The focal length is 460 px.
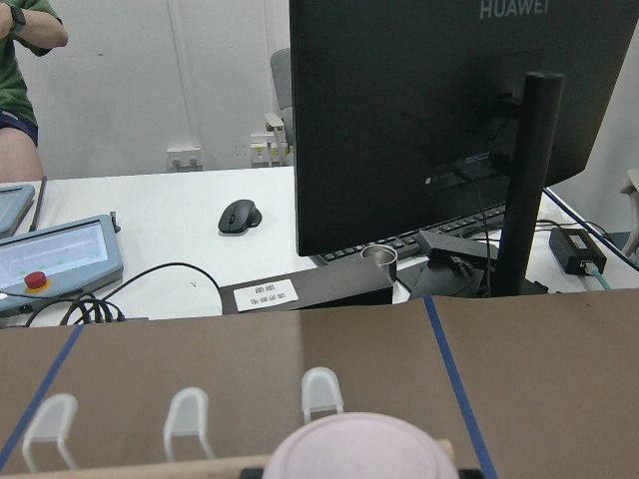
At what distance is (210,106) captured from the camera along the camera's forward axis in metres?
2.294

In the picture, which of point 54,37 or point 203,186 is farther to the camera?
point 54,37

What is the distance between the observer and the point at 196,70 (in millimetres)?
2202

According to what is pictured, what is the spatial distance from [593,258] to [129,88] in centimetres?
215.7

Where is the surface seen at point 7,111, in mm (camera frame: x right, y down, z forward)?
(-942, -382, 1382)

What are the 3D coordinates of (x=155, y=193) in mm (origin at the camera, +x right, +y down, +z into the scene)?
(-383, -104, 1069)

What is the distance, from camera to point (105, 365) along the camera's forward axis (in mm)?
472

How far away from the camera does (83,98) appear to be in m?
2.234

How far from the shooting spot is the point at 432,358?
0.461 meters

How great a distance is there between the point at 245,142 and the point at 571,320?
2095 millimetres

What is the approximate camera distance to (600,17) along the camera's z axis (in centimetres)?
58.6

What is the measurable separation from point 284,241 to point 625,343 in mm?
558

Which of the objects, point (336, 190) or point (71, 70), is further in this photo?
point (71, 70)

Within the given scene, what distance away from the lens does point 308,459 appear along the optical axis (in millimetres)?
187

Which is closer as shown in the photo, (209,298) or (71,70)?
(209,298)

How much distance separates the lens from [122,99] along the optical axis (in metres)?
2.247

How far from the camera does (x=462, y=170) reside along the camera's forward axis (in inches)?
23.80

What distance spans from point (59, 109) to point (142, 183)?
4.945 ft

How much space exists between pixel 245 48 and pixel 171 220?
1.486 m

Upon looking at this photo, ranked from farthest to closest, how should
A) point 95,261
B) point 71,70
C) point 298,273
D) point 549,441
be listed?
point 71,70
point 95,261
point 298,273
point 549,441

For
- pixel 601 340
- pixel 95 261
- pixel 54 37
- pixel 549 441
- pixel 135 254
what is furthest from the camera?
pixel 54 37

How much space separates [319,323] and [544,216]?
0.598 meters

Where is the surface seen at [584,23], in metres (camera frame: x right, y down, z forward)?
(0.331, -0.269, 0.576)
